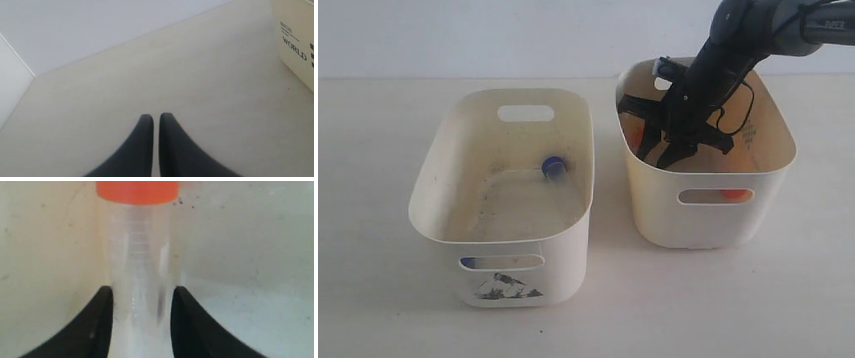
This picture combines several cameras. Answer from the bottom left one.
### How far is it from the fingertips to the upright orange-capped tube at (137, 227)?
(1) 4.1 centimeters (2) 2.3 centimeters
1

